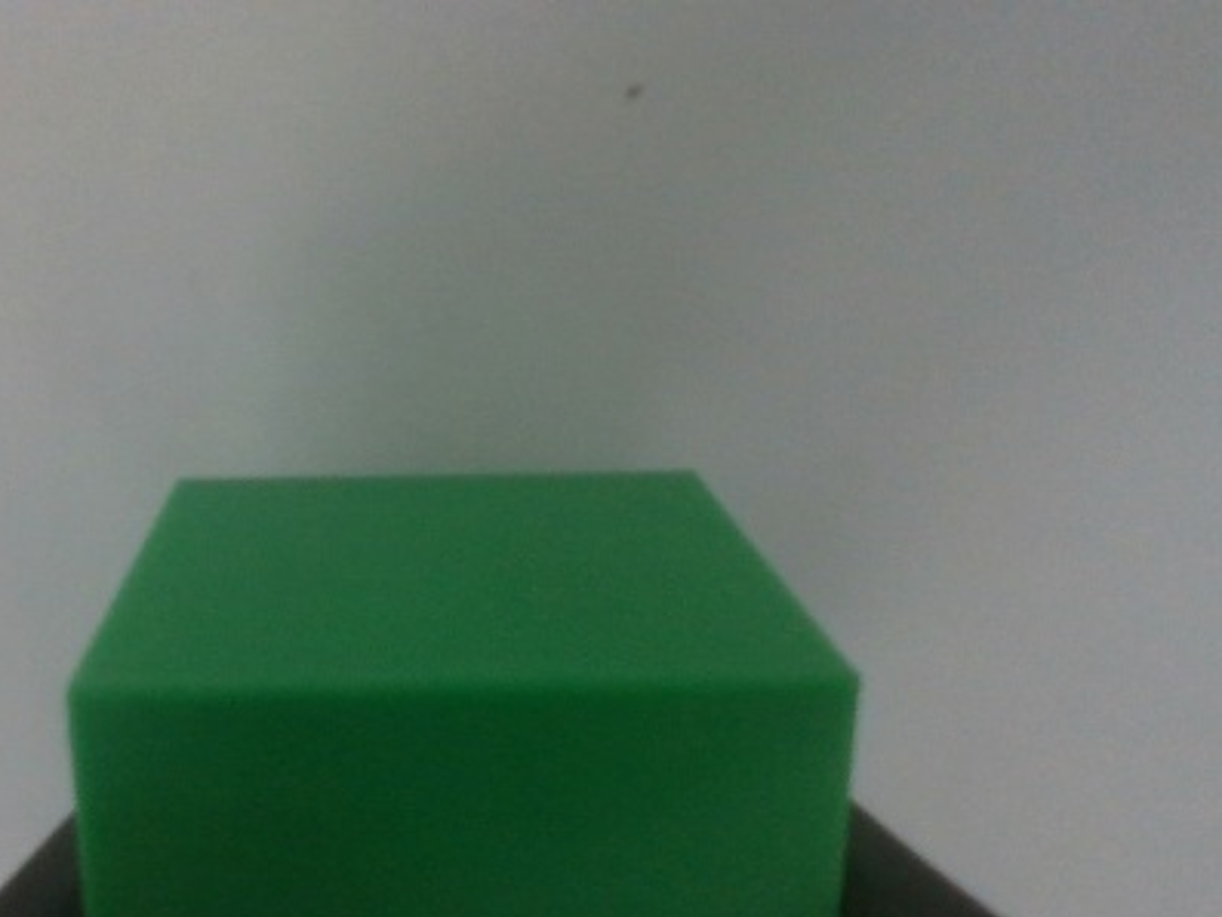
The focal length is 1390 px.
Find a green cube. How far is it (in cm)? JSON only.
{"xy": [463, 767], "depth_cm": 9.5}
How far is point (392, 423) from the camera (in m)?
0.165
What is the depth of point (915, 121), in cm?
15.5
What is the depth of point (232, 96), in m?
0.152
